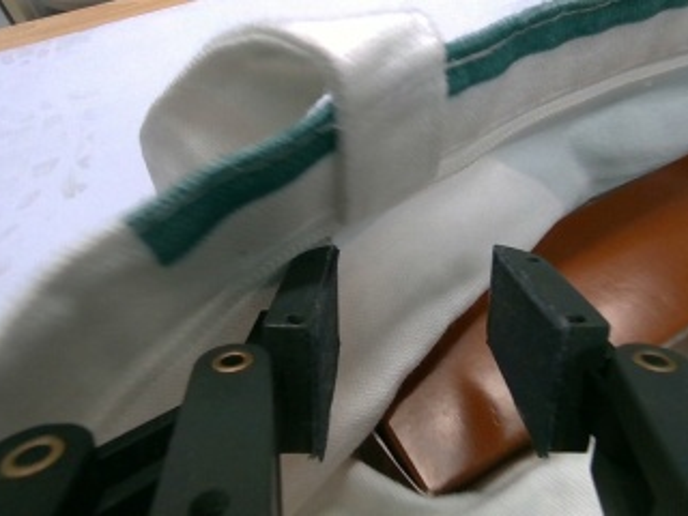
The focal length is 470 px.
- Between the box seen at <646, 267> and the spot at pixel <56, 183>, how far is it (centimeters)? Leave out the unit.
= 27.8
- Let me know whether the box seen at <646, 267> is farther from the camera than 30 cm. True or false?
= False
- From this vantage point, how far off is the spot at pixel <5, 192> (centimeters)? Leave out the unit.
= 25.5
- Checking: how far is the spot at pixel <605, 153> from the spot at pixel <568, 175> (centimeters)? Leave out the unit.
= 1.6
